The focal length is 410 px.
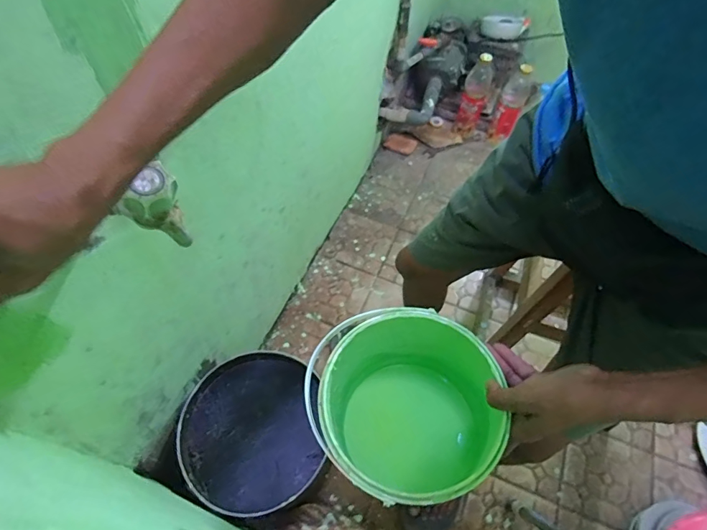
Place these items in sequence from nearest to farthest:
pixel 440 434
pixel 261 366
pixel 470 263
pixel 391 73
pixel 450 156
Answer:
pixel 440 434, pixel 470 263, pixel 261 366, pixel 391 73, pixel 450 156

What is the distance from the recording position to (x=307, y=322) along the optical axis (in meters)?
1.178

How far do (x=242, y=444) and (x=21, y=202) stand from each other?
704 millimetres

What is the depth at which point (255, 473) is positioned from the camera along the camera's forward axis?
0.787m

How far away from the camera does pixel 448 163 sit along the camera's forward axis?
1.533 meters

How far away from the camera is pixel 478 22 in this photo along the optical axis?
1652 millimetres

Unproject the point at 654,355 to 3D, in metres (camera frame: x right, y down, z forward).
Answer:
(0.337, 0.101, 0.462)

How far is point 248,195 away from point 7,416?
0.463 m

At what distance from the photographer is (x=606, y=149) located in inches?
11.65

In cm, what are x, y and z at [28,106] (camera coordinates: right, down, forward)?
(-27.1, -13.2, 34.5)

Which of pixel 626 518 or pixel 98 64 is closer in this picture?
pixel 98 64

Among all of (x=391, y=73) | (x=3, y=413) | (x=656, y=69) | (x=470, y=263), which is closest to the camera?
(x=656, y=69)

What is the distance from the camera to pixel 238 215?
0.744 metres

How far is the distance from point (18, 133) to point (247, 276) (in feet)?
1.781

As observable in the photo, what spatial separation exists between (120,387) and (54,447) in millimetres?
102

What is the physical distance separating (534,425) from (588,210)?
0.212 m

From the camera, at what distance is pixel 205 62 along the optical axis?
27.9 cm

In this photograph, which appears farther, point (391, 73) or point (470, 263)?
point (391, 73)

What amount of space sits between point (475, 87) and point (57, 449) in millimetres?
1493

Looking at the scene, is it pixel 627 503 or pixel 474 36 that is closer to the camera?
pixel 627 503

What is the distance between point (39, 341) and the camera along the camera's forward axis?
436 millimetres

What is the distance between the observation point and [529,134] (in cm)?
50.3

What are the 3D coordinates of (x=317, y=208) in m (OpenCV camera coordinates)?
(-0.101, -0.159, 1.169)
